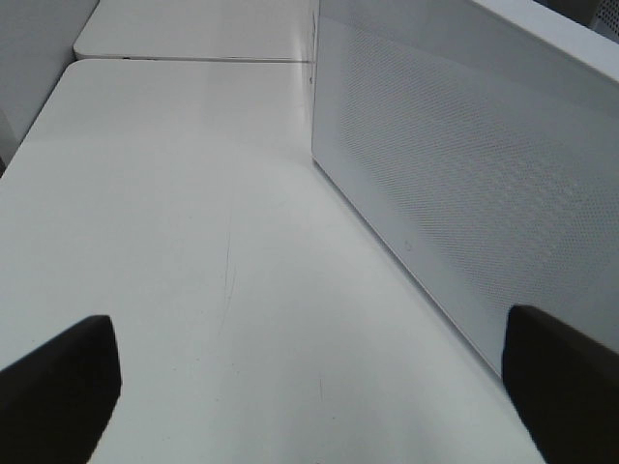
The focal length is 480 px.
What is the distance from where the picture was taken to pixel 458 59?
0.299 metres

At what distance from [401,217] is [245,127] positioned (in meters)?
0.262

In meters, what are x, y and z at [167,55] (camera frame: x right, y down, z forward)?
(-0.206, -0.230, 0.709)

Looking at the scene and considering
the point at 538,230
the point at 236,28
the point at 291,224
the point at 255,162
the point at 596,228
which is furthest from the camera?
the point at 236,28

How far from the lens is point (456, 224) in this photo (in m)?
0.359

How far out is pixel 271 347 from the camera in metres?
0.398

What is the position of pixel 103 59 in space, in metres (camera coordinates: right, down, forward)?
(-0.295, -0.220, 0.698)

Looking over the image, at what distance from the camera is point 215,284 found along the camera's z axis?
1.440 feet

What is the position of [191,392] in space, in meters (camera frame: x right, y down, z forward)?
(-0.090, 0.140, 0.370)

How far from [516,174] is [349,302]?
196 millimetres

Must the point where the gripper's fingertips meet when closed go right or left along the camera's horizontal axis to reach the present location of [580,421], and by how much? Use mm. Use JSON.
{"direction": "right", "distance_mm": 52}

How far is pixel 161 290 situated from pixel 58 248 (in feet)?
0.381

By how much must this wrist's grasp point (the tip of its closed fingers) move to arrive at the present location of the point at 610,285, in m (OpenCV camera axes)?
(0.162, 0.008, 0.137)

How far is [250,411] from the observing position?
36.2 cm

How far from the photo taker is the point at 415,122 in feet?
1.183

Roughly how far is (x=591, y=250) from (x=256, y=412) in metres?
0.252

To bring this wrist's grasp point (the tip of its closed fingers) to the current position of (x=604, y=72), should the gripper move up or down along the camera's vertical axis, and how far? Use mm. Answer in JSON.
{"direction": "up", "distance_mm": 94}

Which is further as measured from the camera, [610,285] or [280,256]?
[280,256]

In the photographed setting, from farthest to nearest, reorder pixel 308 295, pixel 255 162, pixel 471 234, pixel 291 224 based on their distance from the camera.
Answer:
pixel 255 162, pixel 291 224, pixel 308 295, pixel 471 234

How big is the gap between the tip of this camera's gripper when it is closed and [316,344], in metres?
0.291

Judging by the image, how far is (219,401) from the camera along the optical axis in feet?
1.201

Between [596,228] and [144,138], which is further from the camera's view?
[144,138]

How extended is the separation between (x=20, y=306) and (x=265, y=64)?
0.452 m

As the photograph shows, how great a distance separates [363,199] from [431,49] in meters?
0.191

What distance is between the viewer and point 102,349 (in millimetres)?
111

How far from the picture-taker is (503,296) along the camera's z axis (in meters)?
0.340
